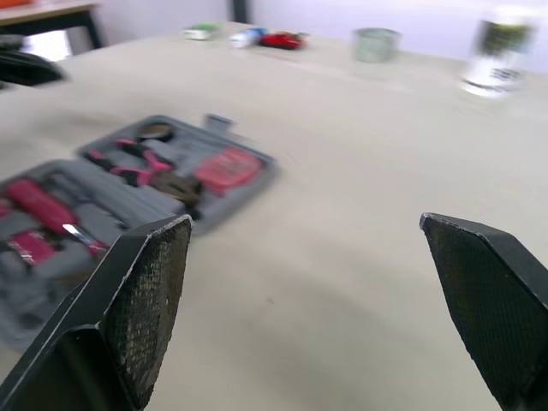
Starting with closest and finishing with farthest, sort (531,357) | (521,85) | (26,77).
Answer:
(531,357)
(26,77)
(521,85)

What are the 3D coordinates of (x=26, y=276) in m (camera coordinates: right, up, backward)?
(-0.178, -0.051, -0.239)

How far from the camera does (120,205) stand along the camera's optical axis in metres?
0.29

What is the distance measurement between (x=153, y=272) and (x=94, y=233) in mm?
231

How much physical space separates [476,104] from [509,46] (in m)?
0.08

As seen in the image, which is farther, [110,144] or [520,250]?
[110,144]

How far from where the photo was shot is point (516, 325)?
63 millimetres

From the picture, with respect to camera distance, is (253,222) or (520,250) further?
(253,222)

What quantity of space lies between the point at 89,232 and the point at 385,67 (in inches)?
20.74

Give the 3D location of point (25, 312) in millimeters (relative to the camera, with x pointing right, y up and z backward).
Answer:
(-163, -69, -217)

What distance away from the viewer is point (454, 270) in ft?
0.28

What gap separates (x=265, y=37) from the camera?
70.6 cm

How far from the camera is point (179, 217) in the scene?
0.10 m

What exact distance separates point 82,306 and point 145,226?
2.9 centimetres

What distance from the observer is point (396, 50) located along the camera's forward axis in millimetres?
647

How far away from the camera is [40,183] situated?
0.33 metres

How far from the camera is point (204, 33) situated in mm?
772

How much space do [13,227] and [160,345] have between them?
27.8 centimetres

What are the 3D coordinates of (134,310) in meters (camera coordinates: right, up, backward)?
(-0.027, -0.020, -0.064)

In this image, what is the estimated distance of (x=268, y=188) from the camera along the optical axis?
12.46 inches

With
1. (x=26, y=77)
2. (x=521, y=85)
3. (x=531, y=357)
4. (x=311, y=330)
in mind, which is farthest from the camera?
(x=521, y=85)

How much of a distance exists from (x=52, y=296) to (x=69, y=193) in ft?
0.41

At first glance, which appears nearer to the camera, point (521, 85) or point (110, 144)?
point (110, 144)
